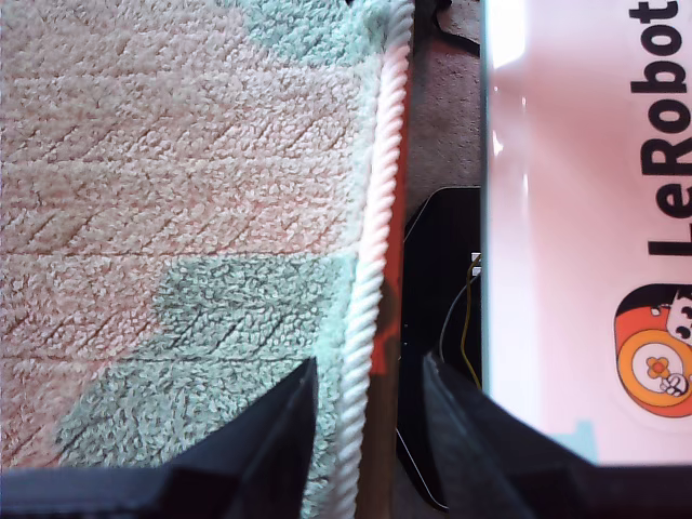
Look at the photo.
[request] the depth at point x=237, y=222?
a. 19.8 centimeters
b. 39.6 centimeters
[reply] a. 19.8 centimeters
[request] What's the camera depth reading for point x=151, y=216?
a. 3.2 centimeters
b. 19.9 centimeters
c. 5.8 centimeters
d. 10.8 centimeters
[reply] b. 19.9 centimeters
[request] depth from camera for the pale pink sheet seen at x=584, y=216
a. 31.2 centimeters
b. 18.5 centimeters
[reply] b. 18.5 centimeters
